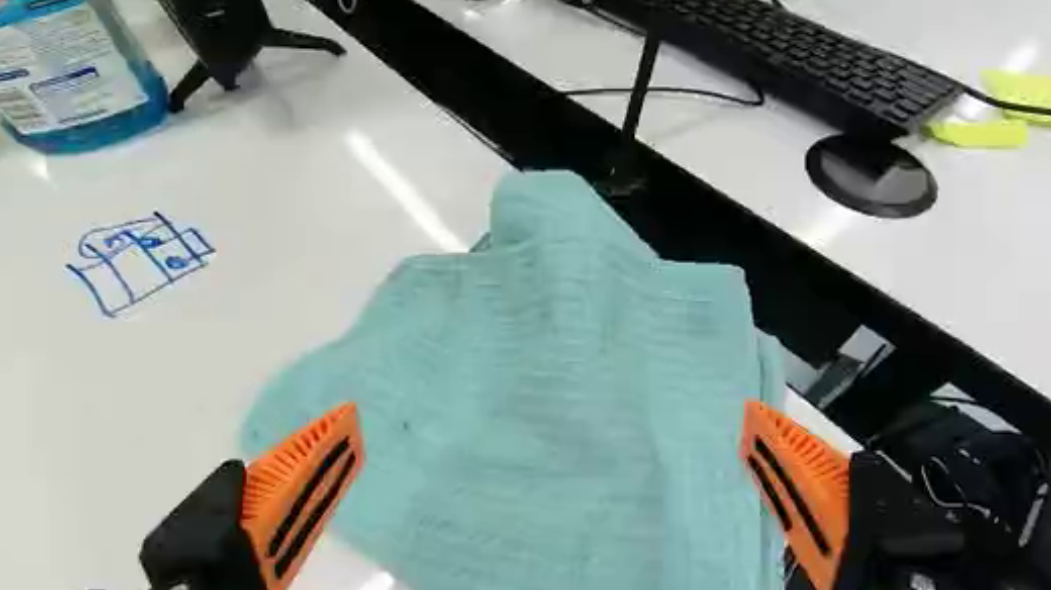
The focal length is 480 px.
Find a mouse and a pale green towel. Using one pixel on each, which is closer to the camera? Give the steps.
Mouse: at (872, 176), depth ≈ 34.5 cm
Pale green towel: at (534, 431), depth ≈ 21.4 cm
Comparison: 21.4 < 34.5
Answer: pale green towel
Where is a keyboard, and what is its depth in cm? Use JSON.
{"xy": [758, 31], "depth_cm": 41.4}
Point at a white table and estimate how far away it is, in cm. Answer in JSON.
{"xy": [9, 409], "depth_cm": 24.4}
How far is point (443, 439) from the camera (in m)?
0.226
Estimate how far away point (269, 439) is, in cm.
22.9
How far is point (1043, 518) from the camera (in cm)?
61.0
